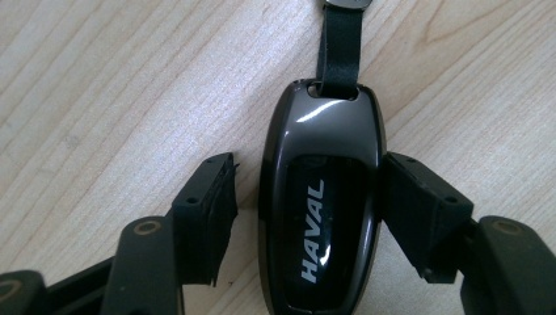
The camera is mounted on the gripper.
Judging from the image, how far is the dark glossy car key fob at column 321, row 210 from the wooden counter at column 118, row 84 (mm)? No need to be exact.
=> Roughly 85 millimetres
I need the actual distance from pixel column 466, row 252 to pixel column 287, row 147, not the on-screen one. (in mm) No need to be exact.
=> Roughly 49 millimetres
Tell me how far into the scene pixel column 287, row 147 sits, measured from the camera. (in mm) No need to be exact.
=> Roughly 80 millimetres
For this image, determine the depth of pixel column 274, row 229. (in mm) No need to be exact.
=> Roughly 84 millimetres
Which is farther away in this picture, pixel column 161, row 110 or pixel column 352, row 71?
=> Pixel column 161, row 110
